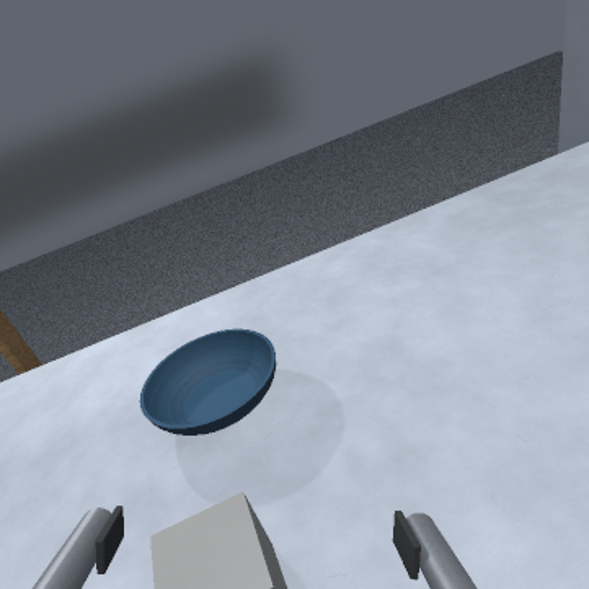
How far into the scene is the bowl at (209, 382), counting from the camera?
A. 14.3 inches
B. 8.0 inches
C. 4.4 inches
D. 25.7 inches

A

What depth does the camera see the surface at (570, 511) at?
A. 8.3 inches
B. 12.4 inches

A

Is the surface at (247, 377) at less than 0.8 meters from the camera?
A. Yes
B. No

A

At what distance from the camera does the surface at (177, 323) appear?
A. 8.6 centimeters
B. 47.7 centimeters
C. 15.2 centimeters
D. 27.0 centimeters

B

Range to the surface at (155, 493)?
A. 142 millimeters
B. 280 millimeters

B

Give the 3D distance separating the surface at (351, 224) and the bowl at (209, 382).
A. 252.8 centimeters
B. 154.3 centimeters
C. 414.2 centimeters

A

